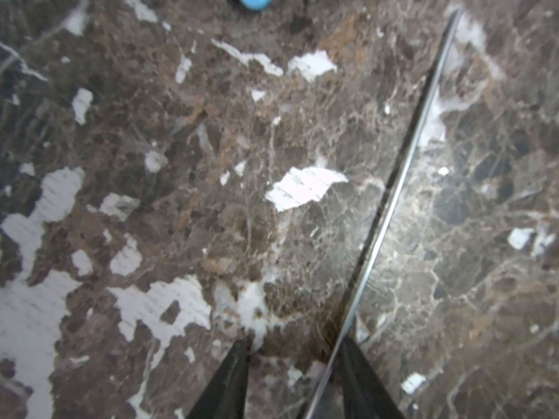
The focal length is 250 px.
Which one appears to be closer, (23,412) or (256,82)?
(256,82)

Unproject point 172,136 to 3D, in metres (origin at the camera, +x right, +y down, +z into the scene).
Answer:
(-0.037, -0.024, 0.091)

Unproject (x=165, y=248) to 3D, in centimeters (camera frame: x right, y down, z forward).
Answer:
(-4.2, 1.4, 9.6)

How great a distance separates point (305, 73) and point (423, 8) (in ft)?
0.138

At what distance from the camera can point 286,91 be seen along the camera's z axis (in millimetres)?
85

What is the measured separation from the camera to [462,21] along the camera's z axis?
0.256 feet

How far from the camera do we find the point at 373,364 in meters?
0.095

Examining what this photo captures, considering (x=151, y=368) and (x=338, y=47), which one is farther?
(x=151, y=368)

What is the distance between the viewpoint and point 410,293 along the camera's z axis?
9.0 cm

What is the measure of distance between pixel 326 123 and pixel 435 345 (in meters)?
0.088

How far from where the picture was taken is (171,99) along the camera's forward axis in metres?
0.089

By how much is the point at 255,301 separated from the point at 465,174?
0.284 feet

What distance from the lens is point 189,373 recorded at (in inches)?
4.00

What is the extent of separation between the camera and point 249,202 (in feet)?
0.299

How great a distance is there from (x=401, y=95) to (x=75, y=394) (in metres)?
0.166

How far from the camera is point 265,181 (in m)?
0.090

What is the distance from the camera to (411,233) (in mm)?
88

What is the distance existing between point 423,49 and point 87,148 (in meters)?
0.120

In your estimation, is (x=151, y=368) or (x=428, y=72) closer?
(x=428, y=72)

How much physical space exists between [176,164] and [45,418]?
0.379 ft

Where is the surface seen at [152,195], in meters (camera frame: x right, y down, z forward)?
(-0.046, -0.005, 0.094)
